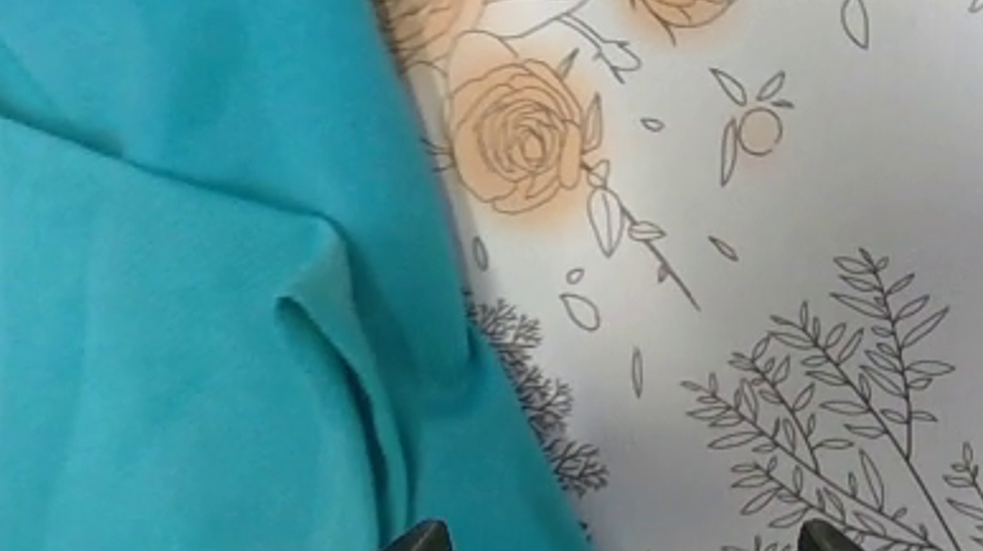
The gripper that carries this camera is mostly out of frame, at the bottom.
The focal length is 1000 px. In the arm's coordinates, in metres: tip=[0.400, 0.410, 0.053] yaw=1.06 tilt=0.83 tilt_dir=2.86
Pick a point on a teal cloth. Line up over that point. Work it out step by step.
Teal cloth: at (153, 364)
Where the gripper would land: (668, 509)
Error right in the picture ≈ -0.093 m
Error up in the picture ≈ 0.027 m
Picture right, in the arm's axes = (cos(yaw), sin(yaw)) = (cos(1.06), sin(1.06)) = (0.489, 0.872)
Picture up, in the arm's axes = (-sin(yaw), cos(yaw)) = (-0.872, 0.489)
Move = error right × picture right + error up × picture up = -0.093 × (0.489, 0.872) + 0.027 × (-0.872, 0.489) = (-0.069, -0.068) m
New position = tip + move = (0.400, 0.410) + (-0.069, -0.068) = (0.331, 0.342) m
Length of the move = √((-0.069)² + (-0.068)²) = 0.097 m
Already lined up (within 0.02 m)? 0.097 ≥ 0.02, so no
